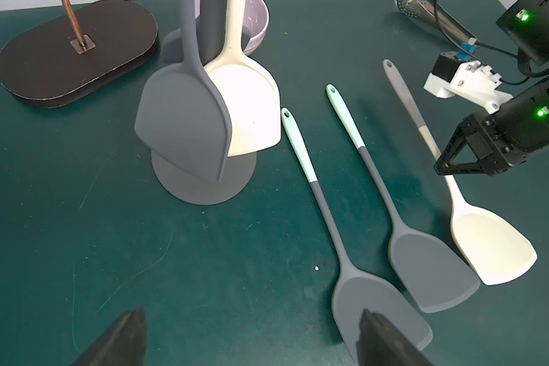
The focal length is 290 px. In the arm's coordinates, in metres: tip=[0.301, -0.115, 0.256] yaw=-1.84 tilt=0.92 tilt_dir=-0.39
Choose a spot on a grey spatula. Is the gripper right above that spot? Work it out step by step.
Grey spatula: at (188, 127)
Going straight down, the gripper lands at: (217, 319)
Error right in the image ≈ -0.037 m
Error up in the image ≈ 0.138 m
Image right, in the arm's axes = (cos(yaw), sin(yaw)) = (cos(-1.84), sin(-1.84)) = (-0.266, -0.964)
Image up, in the arm's axes = (-sin(yaw), cos(yaw)) = (0.964, -0.266)
Move = error right · image right + error up · image up = -0.037 · (-0.266, -0.964) + 0.138 · (0.964, -0.266) = (0.143, -0.001) m
Goal = tip + move = (0.301, -0.115) + (0.143, -0.001) = (0.444, -0.116) m
Distance to move = √(0.143² + (-0.001)²) = 0.143 m
Lined up (within 0.02 m)? 0.143 ≥ 0.02, so no
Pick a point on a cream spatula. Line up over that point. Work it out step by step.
Cream spatula: at (252, 109)
Going straight down, the gripper lands at: (217, 319)
Error right in the image ≈ 0.018 m
Error up in the image ≈ 0.160 m
Image right, in the arm's axes = (cos(yaw), sin(yaw)) = (cos(-1.84), sin(-1.84)) = (-0.266, -0.964)
Image up, in the arm's axes = (-sin(yaw), cos(yaw)) = (0.964, -0.266)
Move = error right · image right + error up · image up = 0.018 · (-0.266, -0.964) + 0.160 · (0.964, -0.266) = (0.149, -0.060) m
Goal = tip + move = (0.301, -0.115) + (0.149, -0.060) = (0.450, -0.175) m
Distance to move = √(0.149² + (-0.060)²) = 0.161 m
Already lined up (within 0.02 m)? 0.161 ≥ 0.02, so no
